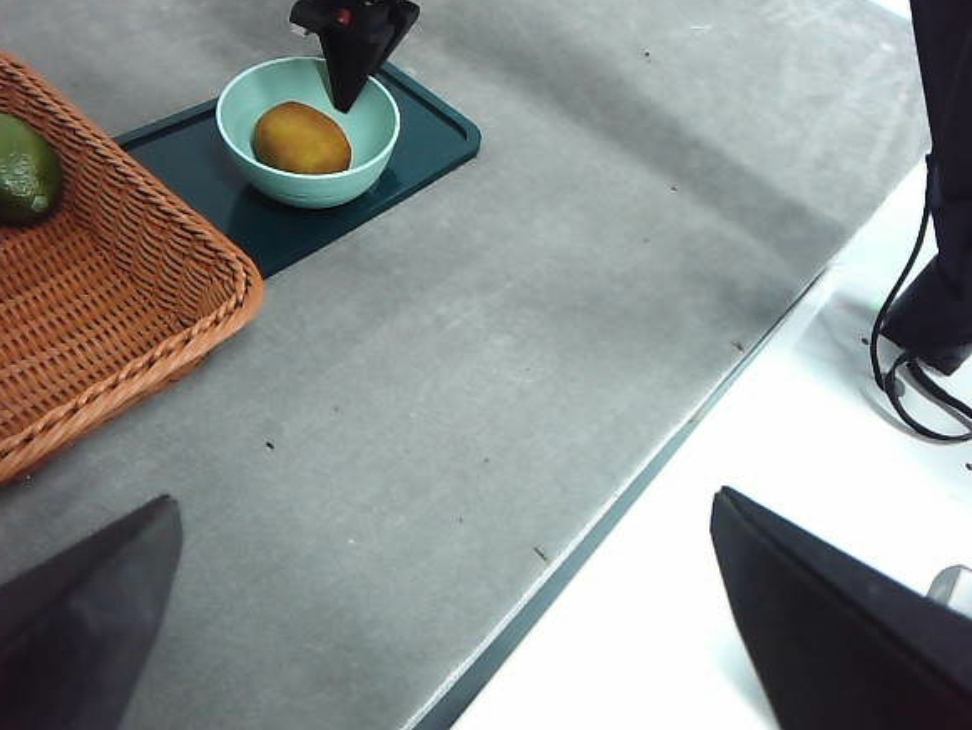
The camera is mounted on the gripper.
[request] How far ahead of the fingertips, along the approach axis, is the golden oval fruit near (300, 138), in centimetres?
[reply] The golden oval fruit near (300, 138): 41.8 centimetres.
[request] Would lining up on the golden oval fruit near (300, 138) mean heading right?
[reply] no
